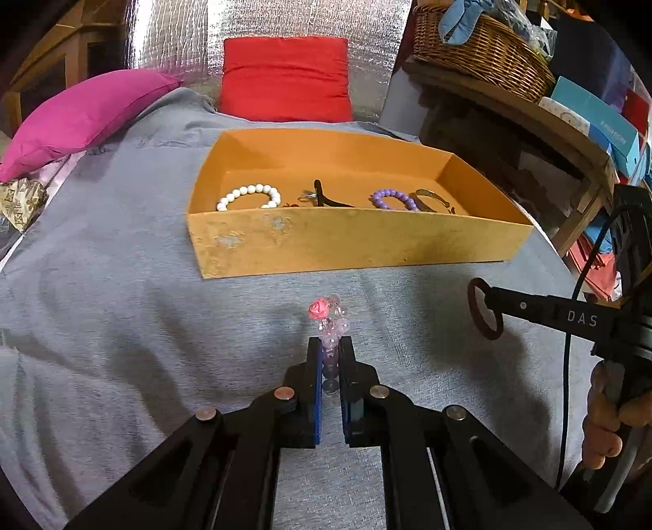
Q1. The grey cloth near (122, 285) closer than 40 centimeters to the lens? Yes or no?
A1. yes

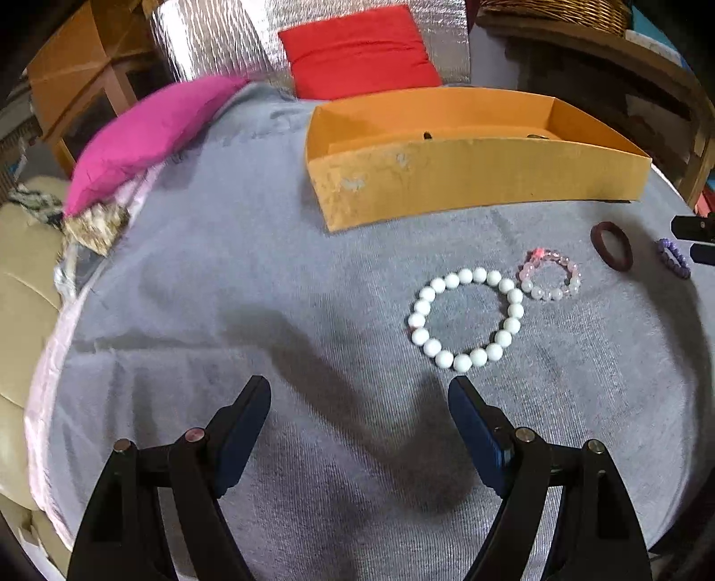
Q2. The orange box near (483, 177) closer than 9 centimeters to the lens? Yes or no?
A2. no

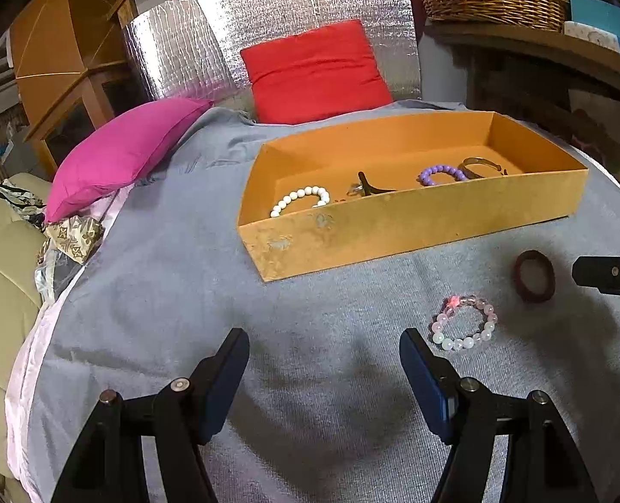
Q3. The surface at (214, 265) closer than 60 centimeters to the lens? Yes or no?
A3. yes

